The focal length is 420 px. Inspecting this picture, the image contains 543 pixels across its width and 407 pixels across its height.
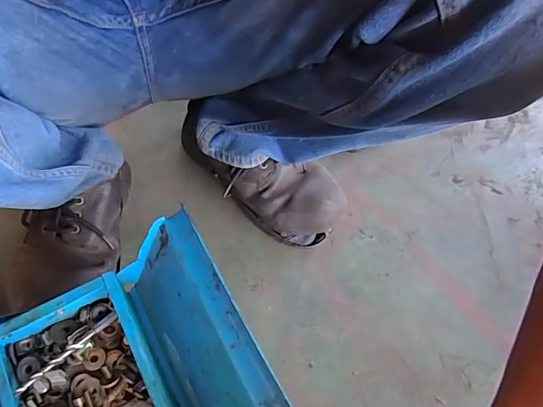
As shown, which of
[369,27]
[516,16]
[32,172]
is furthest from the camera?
[32,172]

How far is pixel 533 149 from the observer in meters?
0.692

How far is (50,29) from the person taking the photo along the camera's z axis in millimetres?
301

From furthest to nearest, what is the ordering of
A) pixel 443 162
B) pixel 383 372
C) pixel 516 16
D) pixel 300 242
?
pixel 443 162
pixel 300 242
pixel 383 372
pixel 516 16

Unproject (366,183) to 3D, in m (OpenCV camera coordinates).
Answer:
(0.136, -0.028, 0.622)

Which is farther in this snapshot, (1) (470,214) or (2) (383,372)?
(1) (470,214)

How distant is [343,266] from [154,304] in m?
0.292

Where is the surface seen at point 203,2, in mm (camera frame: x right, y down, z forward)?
(-58, -168, 362)

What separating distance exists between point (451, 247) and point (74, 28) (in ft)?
1.671

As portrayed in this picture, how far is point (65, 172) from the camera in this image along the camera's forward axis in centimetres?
35.9

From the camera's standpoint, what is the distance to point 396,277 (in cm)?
54.1

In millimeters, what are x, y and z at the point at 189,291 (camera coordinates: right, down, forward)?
(-56, 60, 277)

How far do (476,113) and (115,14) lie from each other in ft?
1.002

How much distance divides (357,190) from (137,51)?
351mm

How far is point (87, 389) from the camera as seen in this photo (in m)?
0.300

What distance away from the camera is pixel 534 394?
0.555ft

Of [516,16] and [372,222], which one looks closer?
[516,16]

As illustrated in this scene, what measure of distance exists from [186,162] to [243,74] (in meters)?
0.242

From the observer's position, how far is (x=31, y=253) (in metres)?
0.463

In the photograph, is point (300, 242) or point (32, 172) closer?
point (32, 172)

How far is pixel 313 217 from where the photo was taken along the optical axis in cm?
50.8

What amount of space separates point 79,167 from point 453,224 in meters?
0.488

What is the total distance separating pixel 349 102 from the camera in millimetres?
308
